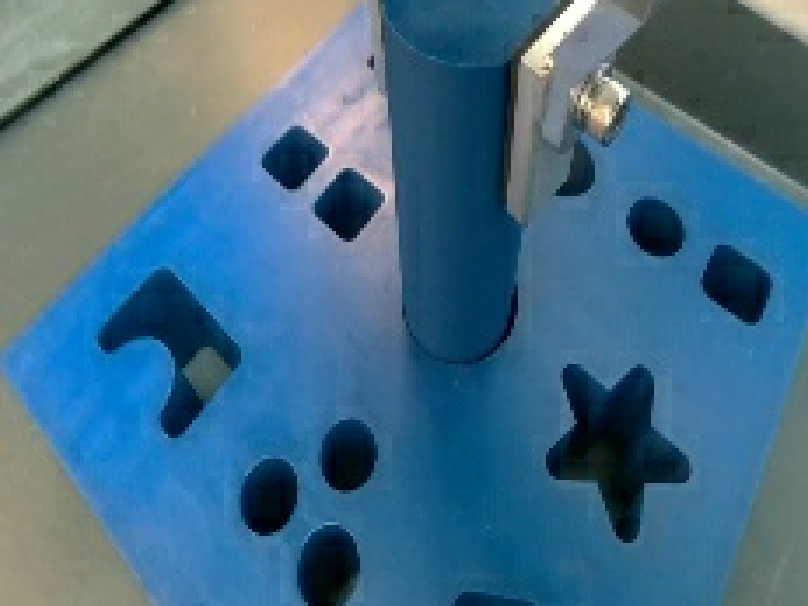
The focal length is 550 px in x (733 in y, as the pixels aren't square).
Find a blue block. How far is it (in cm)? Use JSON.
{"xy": [344, 502], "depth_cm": 16.9}
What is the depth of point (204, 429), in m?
0.180
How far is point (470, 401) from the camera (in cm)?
18.3
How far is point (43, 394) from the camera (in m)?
0.186
